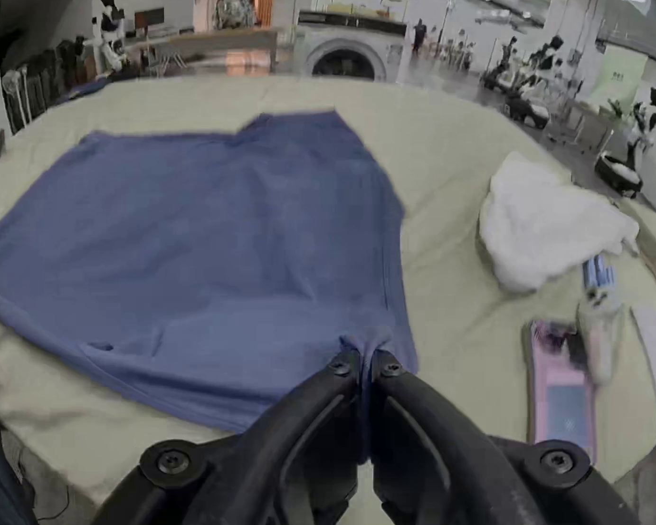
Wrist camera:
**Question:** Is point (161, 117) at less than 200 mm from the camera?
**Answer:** nope

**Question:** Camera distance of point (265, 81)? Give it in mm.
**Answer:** 733

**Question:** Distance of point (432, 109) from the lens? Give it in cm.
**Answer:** 64.5

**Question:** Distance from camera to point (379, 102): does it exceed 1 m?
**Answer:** nope

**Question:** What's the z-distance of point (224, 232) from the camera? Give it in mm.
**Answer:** 252

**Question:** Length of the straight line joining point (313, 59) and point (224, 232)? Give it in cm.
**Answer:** 140.9

